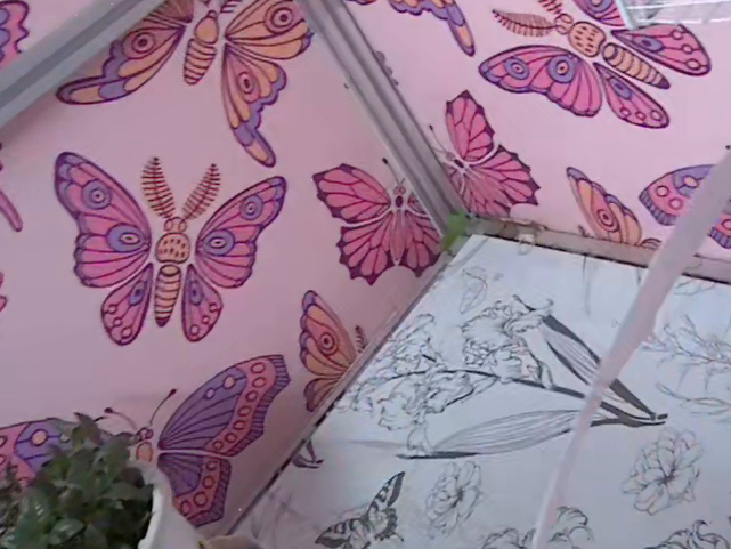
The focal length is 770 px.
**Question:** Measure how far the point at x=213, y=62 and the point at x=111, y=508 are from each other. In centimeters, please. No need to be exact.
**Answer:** 39 cm

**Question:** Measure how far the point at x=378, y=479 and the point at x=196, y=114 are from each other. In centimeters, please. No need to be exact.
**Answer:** 37 cm

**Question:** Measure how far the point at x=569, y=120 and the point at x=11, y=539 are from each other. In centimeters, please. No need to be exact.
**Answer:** 52 cm

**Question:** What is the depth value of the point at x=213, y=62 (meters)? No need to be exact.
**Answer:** About 0.78 m.

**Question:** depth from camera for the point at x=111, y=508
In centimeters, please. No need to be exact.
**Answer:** Looks like 60 cm.

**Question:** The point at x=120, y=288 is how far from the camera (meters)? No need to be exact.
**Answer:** Roughly 0.77 m from the viewpoint.

